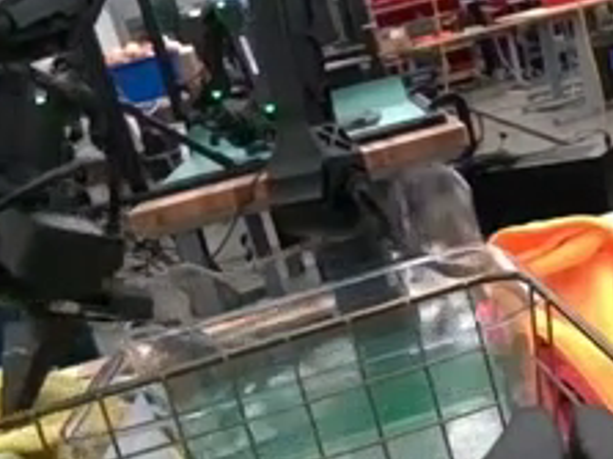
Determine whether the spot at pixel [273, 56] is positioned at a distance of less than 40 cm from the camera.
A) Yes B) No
B

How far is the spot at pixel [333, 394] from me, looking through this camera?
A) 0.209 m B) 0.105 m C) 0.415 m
C

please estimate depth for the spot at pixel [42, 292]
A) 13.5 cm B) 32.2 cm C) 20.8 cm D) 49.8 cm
D

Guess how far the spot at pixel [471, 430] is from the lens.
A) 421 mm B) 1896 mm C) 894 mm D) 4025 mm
A

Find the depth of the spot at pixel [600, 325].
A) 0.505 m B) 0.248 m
A

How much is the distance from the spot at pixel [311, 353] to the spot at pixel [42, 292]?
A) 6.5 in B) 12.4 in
A

